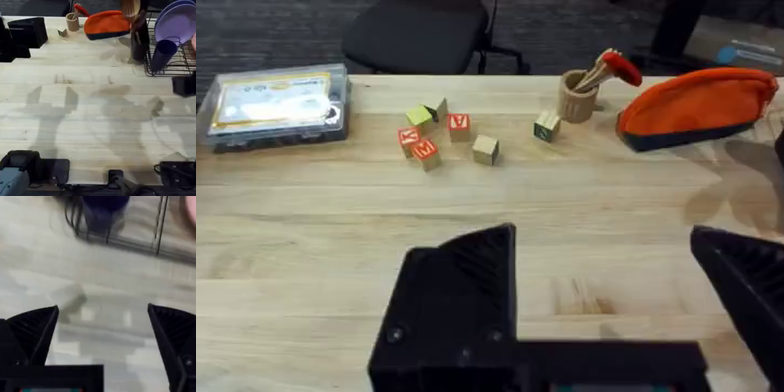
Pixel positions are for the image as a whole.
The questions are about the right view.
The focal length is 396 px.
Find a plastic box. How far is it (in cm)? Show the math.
Position in the image: (280, 103)
Opposite edges: (199, 115), (350, 100)
Size in the image = √((350 - 199)² + (115 - 100)²) = 152 px
Physical size ≈ 23.5 cm
Distance = focal length × physical size / size in the image = 396 × 23.5 / 152 = 61.2 cm
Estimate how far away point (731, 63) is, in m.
1.81
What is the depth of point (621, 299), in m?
0.49
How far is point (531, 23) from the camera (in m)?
2.13
